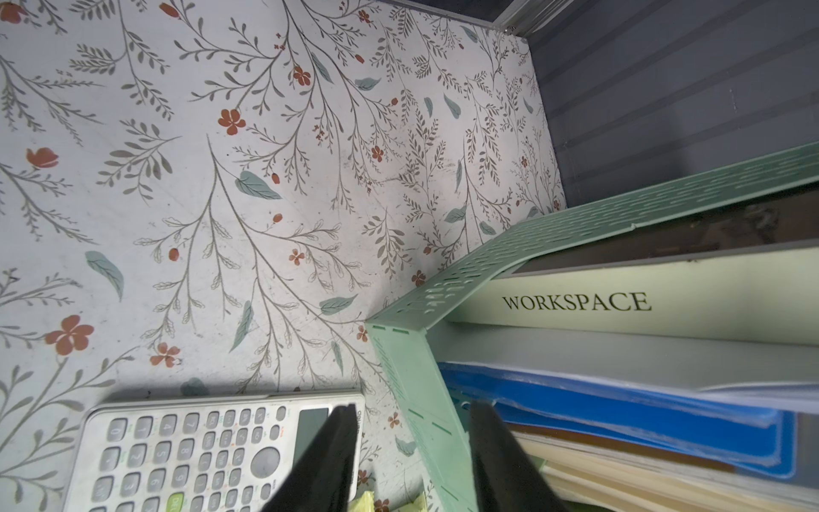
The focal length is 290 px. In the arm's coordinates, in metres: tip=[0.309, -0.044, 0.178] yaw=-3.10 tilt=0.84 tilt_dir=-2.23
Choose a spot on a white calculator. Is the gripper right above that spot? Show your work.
White calculator: at (199, 452)
Going straight down, the gripper lands at: (287, 348)
Gap right in the picture ≈ -0.052 m
Gap up in the picture ≈ -0.054 m
Picture right, in the arm's axes = (cos(yaw), sin(yaw)) = (cos(-3.10), sin(-3.10)) = (-0.999, -0.042)
Picture up, in the arm's axes = (-sin(yaw), cos(yaw)) = (0.042, -0.999)
Move = gap right × picture right + gap up × picture up = -0.052 × (-0.999, -0.042) + (-0.054) × (0.042, -0.999) = (0.050, 0.056) m
Goal = tip + move = (0.309, -0.044) + (0.050, 0.056) = (0.359, 0.012) m
Length of the move = √(0.050² + 0.056²) = 0.075 m
Lined up (within 0.02 m)? 0.075 ≥ 0.02, so no
